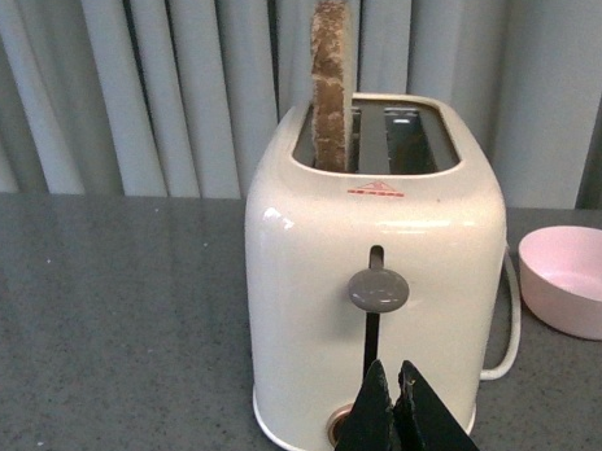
What is the distance between the camera and pixel x=597, y=130?
56.4 centimetres.
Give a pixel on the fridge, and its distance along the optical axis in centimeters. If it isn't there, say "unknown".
unknown
Pixel x=287, y=445 vs the cream toaster at x=374, y=284, which is nearer the lens? If it isn't there, say "unknown".
The cream toaster at x=374, y=284.
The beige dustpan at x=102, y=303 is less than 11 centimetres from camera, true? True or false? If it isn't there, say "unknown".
unknown
From the camera, how far is pixel x=440, y=351?
22.9 centimetres.
